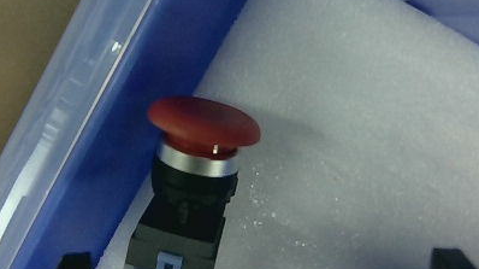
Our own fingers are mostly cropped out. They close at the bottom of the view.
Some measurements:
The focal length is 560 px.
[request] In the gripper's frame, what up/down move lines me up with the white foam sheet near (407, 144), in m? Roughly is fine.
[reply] 0.02 m up
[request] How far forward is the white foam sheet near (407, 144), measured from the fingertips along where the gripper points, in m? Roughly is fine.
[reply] 0.05 m
